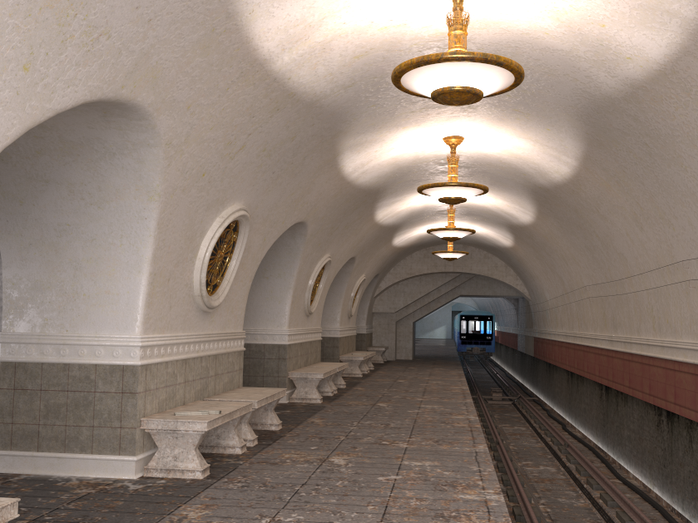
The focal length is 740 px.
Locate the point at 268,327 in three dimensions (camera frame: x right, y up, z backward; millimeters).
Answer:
(-1359, -1109, -12463)

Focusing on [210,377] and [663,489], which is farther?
[663,489]

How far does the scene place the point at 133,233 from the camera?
641 cm

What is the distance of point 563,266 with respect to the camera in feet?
52.5

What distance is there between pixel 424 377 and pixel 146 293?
12930 mm

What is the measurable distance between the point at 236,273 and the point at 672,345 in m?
5.63

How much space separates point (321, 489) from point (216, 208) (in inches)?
120

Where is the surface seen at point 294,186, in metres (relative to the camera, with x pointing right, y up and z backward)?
(-0.69, 0.95, -9.41)

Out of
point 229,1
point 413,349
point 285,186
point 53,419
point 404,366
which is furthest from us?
point 413,349

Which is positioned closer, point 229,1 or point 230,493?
point 229,1

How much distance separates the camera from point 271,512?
5.33 meters

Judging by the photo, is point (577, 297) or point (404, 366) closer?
point (577, 297)

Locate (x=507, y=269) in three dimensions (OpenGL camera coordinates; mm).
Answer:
(5268, -277, -24341)

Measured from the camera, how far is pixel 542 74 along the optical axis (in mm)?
7354

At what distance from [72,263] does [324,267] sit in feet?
26.3

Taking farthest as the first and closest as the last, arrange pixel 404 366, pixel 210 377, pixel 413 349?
pixel 413 349 > pixel 404 366 > pixel 210 377

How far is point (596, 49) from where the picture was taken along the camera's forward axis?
633cm

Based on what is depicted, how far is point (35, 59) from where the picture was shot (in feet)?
13.1

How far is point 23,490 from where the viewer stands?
5.90m

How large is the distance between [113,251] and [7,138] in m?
2.46

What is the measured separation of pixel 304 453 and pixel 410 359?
19.5 meters

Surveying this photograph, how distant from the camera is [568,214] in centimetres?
1241

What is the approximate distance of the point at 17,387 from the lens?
21.6ft
